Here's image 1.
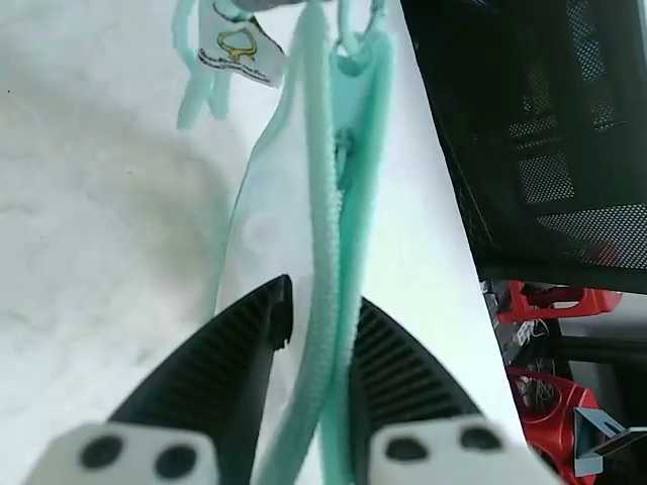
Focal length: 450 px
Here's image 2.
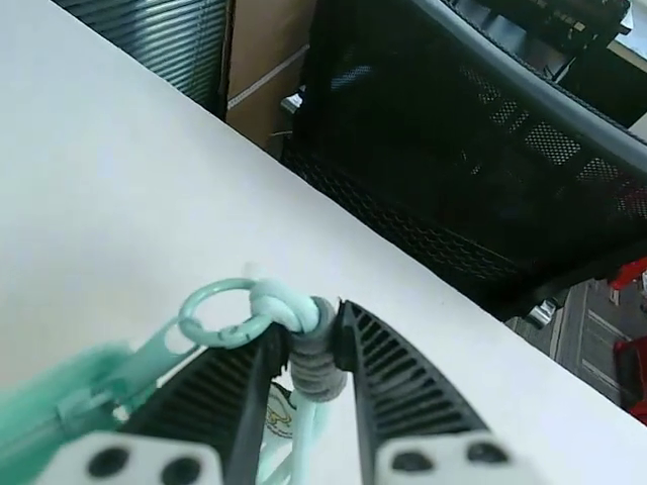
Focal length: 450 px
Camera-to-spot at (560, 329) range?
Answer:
Approx. 148.0 centimetres.
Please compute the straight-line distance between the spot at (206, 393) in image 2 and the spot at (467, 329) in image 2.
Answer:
Approx. 37.2 centimetres.
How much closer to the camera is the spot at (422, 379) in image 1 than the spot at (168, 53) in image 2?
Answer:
85.4 centimetres.
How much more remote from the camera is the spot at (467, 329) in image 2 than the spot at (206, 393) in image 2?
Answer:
Approx. 33.6 centimetres.
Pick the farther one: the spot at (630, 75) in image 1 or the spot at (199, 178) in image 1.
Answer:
The spot at (630, 75) in image 1.
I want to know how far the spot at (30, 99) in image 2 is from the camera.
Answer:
Approx. 40.6 centimetres.
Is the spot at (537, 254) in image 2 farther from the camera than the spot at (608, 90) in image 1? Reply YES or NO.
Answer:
YES.
